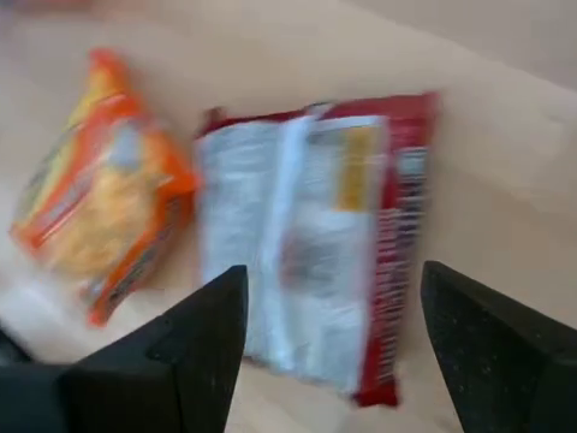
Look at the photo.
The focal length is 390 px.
1. Depth reading at the spot at <402, 368>? In millimeters, please. No need to be exact. Number only.
196
2. Work out how far the spot at <332, 67> is from the spot at <165, 211>. In millimeters, please. No need to be exact. Number only.
115
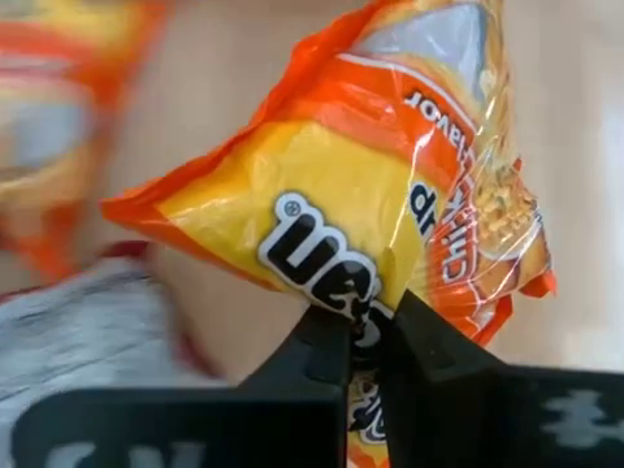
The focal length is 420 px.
3. Depth reading at the spot at <411, 407>? In millimeters, please. No need to be exact. Number only.
64
4. Work out how far the spot at <411, 407> is from the spot at <163, 290>. In millimeters, please. No need to be exact. Number only.
123
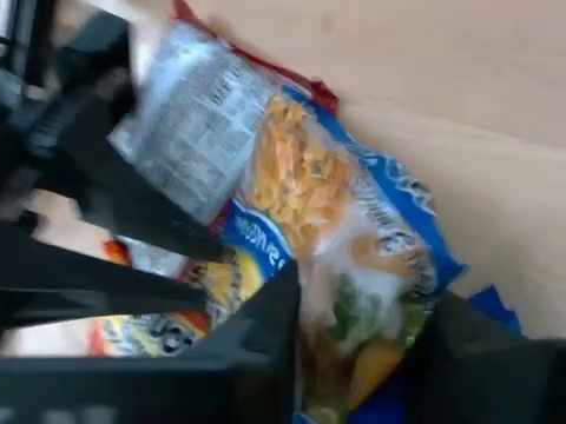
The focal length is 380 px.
5. Depth reading at the spot at <288, 121>? In millimeters, please. No need to be exact. Number only.
135
6. Work out how far the spot at <480, 137> is from the spot at <275, 290>. In millimeters, please. No need to be exact. Number only.
93
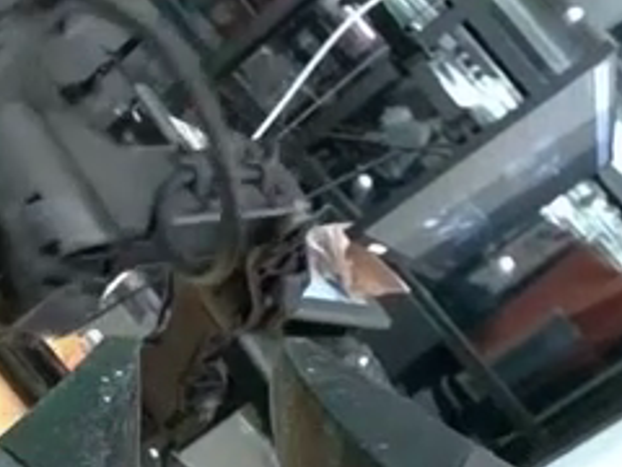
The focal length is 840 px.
7. Depth reading at the spot at <574, 172>? In millimeters, please. No need to be exact. Number only.
1431
8. Work out how far the spot at <102, 463> is from the spot at <444, 229>. In millimeters, please. No need to be exact. Number only.
1281
